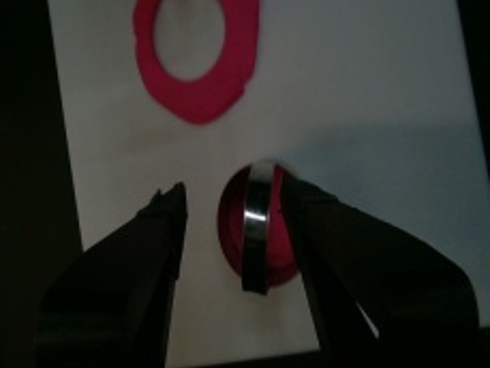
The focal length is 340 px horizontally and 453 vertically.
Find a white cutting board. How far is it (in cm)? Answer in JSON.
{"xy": [360, 84], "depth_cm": 19.3}
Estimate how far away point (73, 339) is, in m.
0.07
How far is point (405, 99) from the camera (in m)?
0.19
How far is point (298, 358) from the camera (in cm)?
20.4
